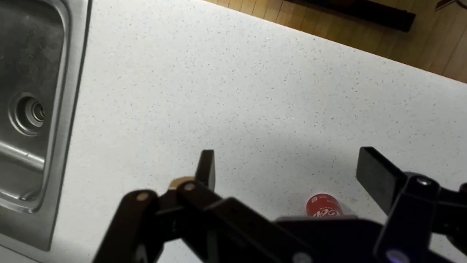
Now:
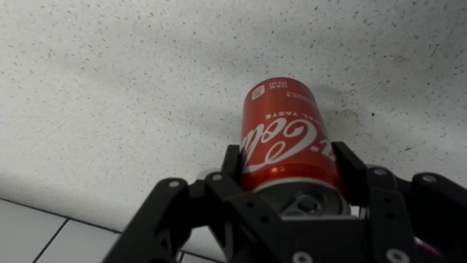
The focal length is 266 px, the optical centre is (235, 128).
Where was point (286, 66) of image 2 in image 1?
[299, 198]
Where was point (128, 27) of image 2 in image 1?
[221, 173]
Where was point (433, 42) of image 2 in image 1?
[367, 193]
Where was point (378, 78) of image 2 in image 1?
[345, 208]
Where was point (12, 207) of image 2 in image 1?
out of view
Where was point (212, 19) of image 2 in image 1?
[264, 173]
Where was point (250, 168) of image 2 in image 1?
hidden
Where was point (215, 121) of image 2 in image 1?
hidden
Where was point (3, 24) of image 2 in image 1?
[153, 164]
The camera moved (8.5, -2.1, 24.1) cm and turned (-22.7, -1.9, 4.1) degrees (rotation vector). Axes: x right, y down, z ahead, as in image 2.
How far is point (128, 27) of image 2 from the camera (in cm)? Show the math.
In image 1: (221, 173)
Lens distortion: small
Corrected for the turn = (221, 173) rotated by (22.7, 1.9, -4.1) degrees = (229, 67)
Shift in x = 229 - 128 = 101 px
Pixels from centre = 229 - 235 = -6 px
Depth = (focal length * move right - pixels from centre * move ahead) / shift = (266 * 8.5 - (-6) * 24.1) / 101 = (2261 - (-144.6)) / 101 = 2405.6 / 101 = 23.8 cm
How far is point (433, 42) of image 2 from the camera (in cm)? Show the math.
In image 1: (367, 193)
Lens distortion: small
Corrected for the turn = (367, 193) rotated by (22.7, 1.9, -4.1) degrees = (377, 76)
Shift in x = 377 - 433 = -56 px
Pixels from centre = 377 - 235 = 142 px
Depth = (focal length * move right - pixels from centre * move ahead) / shift = (266 * 8.5 - 142 * 24.1) / (-56) = (2261 - 3422.2) / (-56) = -1161.2 / (-56) = 20.7 cm
